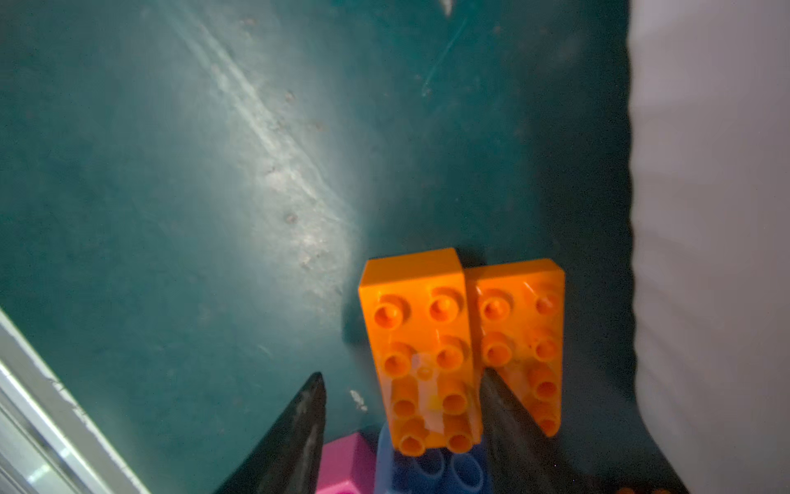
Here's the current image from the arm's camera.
Operator: Alignment to the pink brick, two components please: lateral and vertical. Answer in cm.
Robot: 1.9 cm to the left / 4.5 cm down.
Operator: What is the fingertip distance to the orange lego near x=412, y=289, in cm?
Robot: Approx. 3.5 cm.
Operator: distance camera the pink brick
Answer in cm.
Robot: Approx. 11.2 cm.
